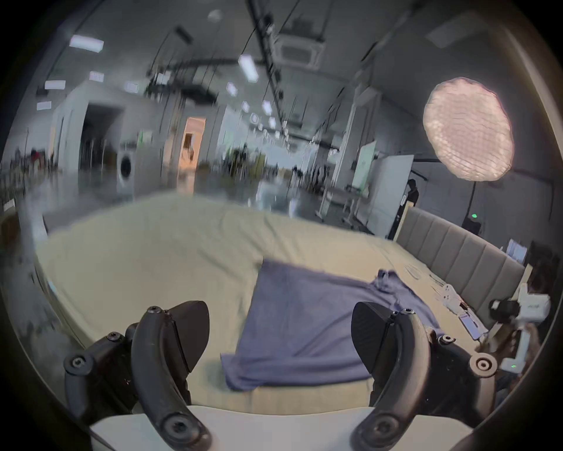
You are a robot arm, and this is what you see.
### Depth estimate for point (331, 285), please. Answer in m. Format: JSON
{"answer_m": 0.524}

### Depth estimate for point (329, 291), please. Answer in m. Format: JSON
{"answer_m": 0.493}

### Depth estimate for point (362, 117), please. Answer in m. Format: JSON
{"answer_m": 5.055}

### Depth estimate for point (320, 246), please. Answer in m. Format: JSON
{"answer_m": 0.817}

### Depth estimate for point (196, 277), please. Answer in m. Format: JSON
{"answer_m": 0.404}

### Depth estimate for point (390, 275), please. Answer in m. Format: JSON
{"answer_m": 0.636}

### Distance of point (286, 148) from the lens? Answer in m. Format: JSON
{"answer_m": 7.258}

